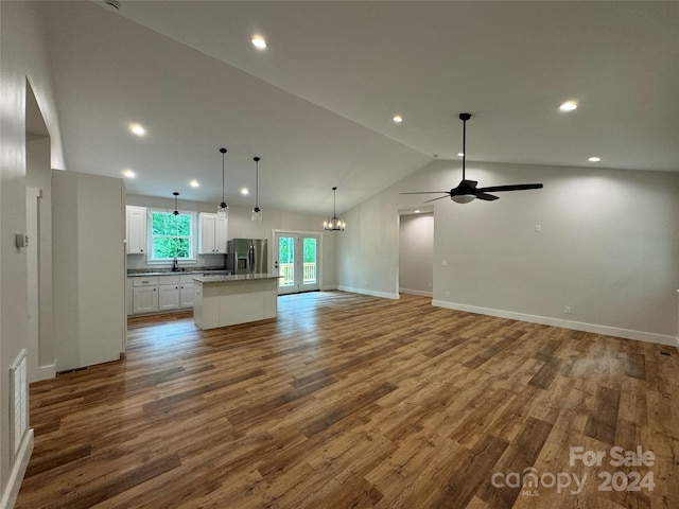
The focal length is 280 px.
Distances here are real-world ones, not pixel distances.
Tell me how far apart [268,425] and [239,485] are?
61cm

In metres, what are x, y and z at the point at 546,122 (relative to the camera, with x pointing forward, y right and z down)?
(3.42, 2.54, -1.62)

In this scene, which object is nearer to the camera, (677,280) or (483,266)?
(677,280)

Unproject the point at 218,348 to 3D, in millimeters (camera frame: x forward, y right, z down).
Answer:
(4164, -1810, 1399)

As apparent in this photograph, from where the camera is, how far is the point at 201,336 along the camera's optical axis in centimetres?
471

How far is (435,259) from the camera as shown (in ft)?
24.5

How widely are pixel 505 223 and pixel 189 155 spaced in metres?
6.74

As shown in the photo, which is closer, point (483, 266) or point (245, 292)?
point (245, 292)

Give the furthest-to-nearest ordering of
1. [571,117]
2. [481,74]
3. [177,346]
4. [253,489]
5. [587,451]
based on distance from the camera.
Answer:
[177,346] > [571,117] > [481,74] > [587,451] > [253,489]

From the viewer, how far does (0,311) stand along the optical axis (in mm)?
1452

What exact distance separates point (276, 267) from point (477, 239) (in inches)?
236

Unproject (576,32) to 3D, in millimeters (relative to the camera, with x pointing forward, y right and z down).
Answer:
(1927, 1635, -1533)

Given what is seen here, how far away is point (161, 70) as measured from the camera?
3.37 meters

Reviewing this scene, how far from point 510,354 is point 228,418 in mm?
3819

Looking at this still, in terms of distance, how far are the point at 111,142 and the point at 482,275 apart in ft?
25.6

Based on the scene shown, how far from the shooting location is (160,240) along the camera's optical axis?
6953 mm

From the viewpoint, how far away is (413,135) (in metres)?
4.89

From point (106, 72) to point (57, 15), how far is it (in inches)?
30.1

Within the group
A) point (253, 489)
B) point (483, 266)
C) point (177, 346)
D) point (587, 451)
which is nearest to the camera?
point (253, 489)

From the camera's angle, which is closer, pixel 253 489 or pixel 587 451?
pixel 253 489

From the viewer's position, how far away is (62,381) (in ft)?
10.3

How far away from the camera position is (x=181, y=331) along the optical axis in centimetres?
502

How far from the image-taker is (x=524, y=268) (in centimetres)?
601
